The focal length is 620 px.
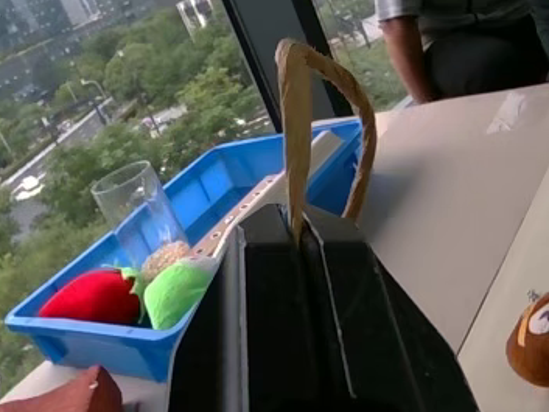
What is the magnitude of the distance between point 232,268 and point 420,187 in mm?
519

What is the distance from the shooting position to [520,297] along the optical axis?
39.4cm

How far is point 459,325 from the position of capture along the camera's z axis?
0.39 metres

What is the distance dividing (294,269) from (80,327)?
1.384 feet

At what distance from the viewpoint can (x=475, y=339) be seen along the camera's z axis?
1.231 ft

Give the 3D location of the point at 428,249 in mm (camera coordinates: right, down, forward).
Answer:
(118, 34, 482)

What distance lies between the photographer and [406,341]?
67 millimetres

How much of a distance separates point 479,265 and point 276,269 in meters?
0.40

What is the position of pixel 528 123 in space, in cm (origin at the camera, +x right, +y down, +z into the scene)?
(25.5, -8.3, 63.3)

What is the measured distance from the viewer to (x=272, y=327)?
0.07m

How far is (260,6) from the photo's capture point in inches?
41.88

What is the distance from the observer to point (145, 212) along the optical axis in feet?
1.79

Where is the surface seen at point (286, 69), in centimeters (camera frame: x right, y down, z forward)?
(0.2, -1.9, 8.7)

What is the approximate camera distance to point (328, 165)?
56.5 cm

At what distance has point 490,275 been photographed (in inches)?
16.74
